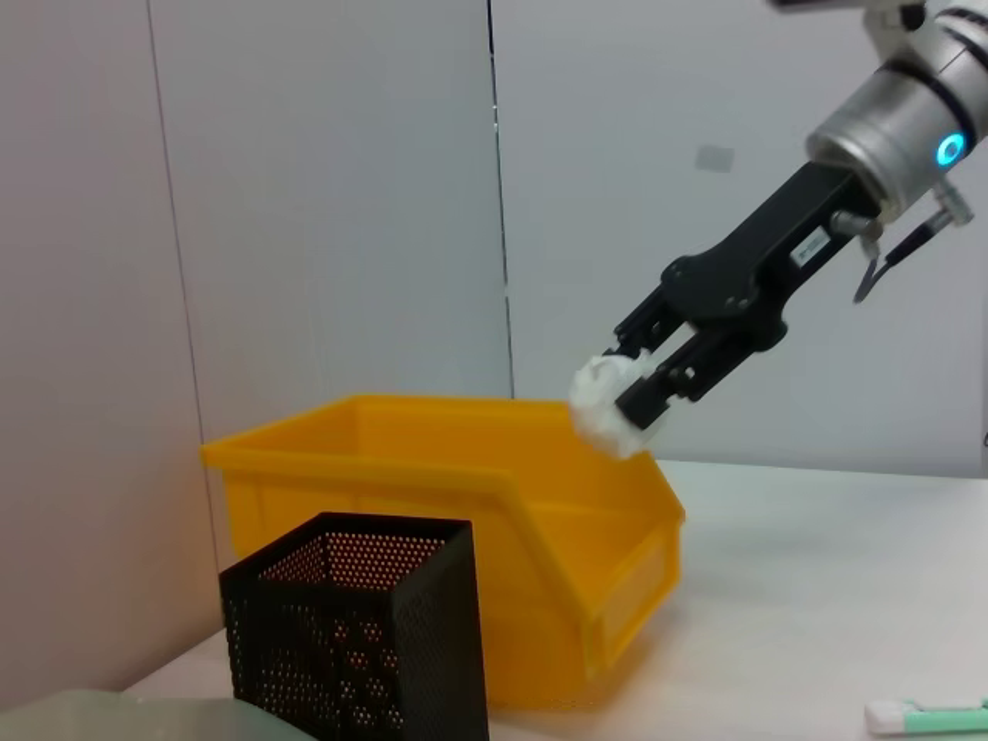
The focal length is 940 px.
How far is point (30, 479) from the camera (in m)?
0.46
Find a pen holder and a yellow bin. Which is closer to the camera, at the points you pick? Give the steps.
Pen holder: pixel (351, 616), depth ≈ 32.1 cm
Yellow bin: pixel (575, 525), depth ≈ 53.7 cm
Comparison: 32.1 < 53.7
Closer: pen holder
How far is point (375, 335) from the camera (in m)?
0.71
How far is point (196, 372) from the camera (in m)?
0.55
